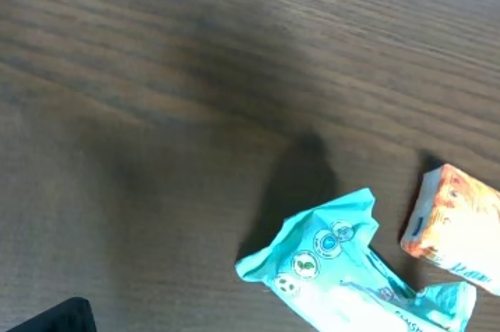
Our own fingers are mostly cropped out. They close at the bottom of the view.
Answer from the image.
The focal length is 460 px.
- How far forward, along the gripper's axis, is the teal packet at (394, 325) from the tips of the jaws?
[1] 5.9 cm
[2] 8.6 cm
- [2]
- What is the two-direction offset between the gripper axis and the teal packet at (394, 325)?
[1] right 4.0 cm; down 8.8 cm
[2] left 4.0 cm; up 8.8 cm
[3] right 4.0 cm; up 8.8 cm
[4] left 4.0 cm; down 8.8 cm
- [1]
